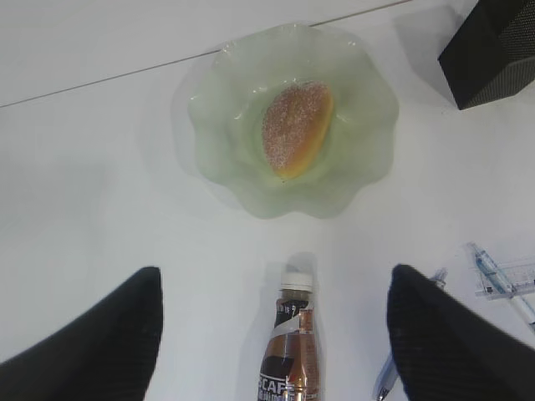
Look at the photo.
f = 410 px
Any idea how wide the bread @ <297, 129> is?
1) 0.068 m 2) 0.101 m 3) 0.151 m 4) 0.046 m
1) 0.068 m
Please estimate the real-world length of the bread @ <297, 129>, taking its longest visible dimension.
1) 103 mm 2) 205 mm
1) 103 mm
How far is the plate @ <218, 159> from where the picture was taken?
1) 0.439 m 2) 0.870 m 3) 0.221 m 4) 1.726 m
1) 0.439 m
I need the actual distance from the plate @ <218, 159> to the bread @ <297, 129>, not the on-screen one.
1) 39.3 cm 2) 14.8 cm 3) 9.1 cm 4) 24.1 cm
3) 9.1 cm
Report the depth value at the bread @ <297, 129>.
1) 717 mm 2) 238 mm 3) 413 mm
3) 413 mm
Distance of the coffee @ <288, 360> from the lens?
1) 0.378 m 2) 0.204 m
1) 0.378 m
